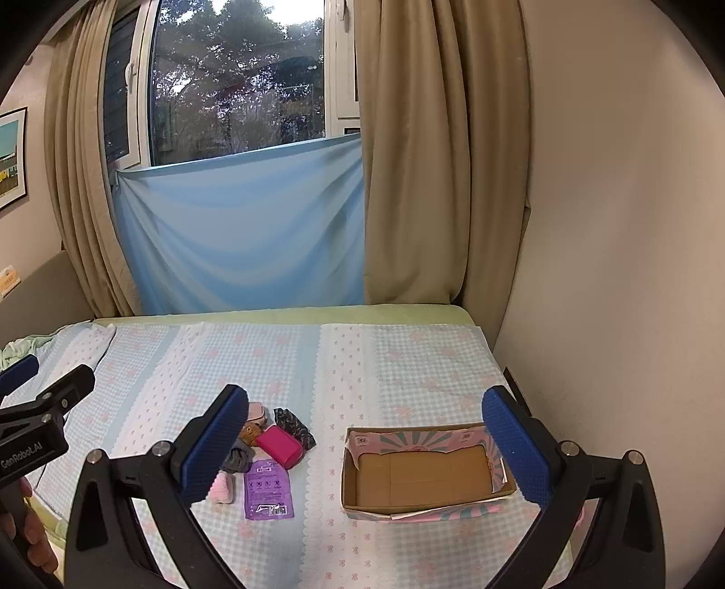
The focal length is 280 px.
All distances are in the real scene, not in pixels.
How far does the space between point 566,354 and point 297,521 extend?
31.42 inches

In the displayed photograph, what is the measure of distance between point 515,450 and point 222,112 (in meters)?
1.31

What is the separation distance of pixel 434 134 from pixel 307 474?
0.94 metres

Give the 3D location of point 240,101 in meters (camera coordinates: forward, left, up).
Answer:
(0.819, 0.492, 0.837)

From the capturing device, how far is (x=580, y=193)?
0.52 m

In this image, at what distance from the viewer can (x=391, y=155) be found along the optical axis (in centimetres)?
75.7

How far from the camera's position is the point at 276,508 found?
445mm

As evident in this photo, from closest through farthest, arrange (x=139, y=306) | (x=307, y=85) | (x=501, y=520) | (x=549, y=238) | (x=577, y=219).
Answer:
1. (x=501, y=520)
2. (x=577, y=219)
3. (x=549, y=238)
4. (x=307, y=85)
5. (x=139, y=306)

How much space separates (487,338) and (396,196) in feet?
2.25

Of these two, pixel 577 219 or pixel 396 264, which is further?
pixel 396 264

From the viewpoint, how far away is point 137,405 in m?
0.61

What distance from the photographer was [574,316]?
0.61 metres

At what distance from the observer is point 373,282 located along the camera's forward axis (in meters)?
1.04

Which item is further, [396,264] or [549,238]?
[396,264]

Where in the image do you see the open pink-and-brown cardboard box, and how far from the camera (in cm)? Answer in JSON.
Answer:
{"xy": [426, 476], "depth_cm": 49.1}

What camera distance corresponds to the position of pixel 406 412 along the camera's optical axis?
0.65m

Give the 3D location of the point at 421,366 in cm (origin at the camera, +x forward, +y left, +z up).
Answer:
(77.3, -16.7, -16.7)

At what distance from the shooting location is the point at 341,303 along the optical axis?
1264mm
